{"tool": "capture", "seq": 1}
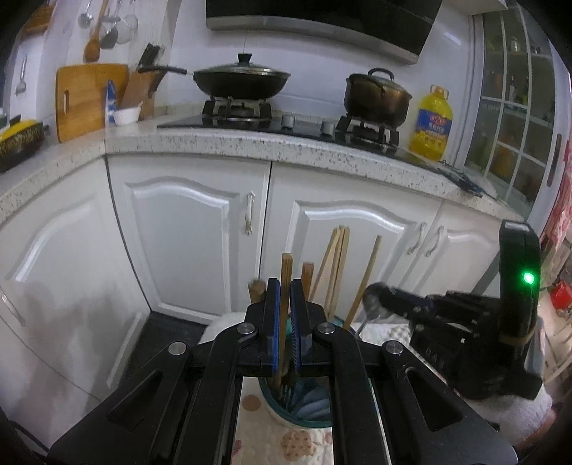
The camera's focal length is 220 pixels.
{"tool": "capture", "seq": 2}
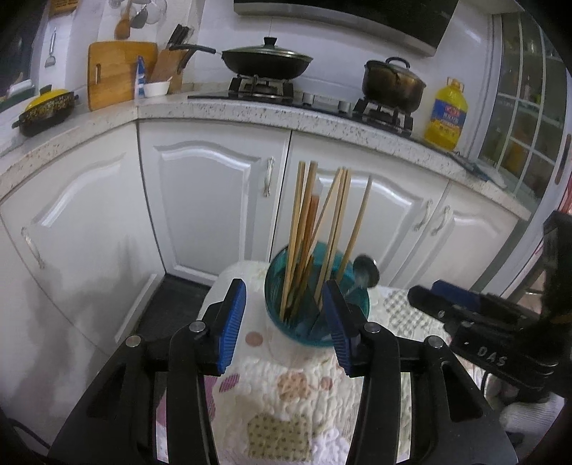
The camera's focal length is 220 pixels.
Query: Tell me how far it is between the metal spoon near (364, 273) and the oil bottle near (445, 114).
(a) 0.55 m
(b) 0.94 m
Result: (b) 0.94 m
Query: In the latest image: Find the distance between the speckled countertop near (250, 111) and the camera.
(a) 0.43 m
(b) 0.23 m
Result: (a) 0.43 m
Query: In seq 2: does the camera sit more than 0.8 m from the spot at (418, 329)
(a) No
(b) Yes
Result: (a) No
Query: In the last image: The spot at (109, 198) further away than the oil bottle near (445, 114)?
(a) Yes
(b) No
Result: (b) No
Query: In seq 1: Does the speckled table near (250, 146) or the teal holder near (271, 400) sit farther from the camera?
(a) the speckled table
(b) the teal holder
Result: (a) the speckled table
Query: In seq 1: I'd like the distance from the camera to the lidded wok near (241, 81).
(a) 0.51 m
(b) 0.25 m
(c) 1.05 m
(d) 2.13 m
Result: (a) 0.51 m
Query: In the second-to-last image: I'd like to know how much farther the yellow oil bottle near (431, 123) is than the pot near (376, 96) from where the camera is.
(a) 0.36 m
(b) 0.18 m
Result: (b) 0.18 m
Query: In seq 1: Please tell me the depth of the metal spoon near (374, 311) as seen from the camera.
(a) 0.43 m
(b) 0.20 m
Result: (b) 0.20 m
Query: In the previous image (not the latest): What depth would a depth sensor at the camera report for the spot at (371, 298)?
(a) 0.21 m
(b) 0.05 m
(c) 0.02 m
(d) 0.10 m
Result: (a) 0.21 m
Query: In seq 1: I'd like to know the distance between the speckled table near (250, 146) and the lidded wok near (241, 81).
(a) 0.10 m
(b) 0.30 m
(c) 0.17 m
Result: (b) 0.30 m
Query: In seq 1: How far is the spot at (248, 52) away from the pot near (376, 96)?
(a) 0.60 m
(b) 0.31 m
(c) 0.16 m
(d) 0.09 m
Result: (a) 0.60 m
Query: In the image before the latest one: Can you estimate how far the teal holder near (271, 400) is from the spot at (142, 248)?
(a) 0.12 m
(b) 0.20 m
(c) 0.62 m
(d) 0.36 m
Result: (c) 0.62 m
